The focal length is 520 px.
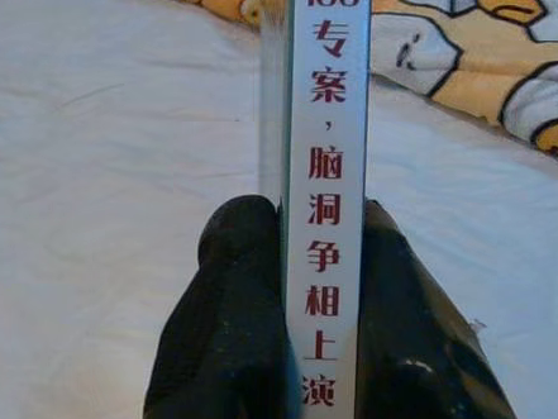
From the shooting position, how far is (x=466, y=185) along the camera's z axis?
38.0 centimetres

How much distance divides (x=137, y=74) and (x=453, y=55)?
1.168ft

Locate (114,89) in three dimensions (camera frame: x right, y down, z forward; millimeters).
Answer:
(-190, -138, 579)

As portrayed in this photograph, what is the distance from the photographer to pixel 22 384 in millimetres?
319

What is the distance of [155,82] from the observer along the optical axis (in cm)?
57.2

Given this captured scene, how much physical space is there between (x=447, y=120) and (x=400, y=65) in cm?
6.8

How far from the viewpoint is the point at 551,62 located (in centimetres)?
38.6

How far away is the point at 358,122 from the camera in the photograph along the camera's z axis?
67mm

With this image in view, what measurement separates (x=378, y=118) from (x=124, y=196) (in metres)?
0.232

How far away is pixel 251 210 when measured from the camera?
8.6cm

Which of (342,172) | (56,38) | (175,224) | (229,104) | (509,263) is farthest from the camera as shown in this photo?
(56,38)

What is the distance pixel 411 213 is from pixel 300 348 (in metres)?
0.316

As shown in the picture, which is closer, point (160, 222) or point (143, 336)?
point (143, 336)

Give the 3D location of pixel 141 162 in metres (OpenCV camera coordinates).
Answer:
(-0.127, -0.042, 0.467)

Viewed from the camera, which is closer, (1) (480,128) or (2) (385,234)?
(2) (385,234)

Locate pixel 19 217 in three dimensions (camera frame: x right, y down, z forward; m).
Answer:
(-0.226, 0.007, 0.438)

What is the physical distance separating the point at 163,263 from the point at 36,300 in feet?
0.314

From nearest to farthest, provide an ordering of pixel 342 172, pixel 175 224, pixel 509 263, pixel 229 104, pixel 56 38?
pixel 342 172 < pixel 509 263 < pixel 175 224 < pixel 229 104 < pixel 56 38

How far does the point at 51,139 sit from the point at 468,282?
16.64 inches

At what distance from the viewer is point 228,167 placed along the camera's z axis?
1.449 feet

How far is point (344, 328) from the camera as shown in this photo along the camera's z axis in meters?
0.067

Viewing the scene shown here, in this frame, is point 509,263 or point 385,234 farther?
point 509,263

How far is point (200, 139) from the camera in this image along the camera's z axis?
478 millimetres
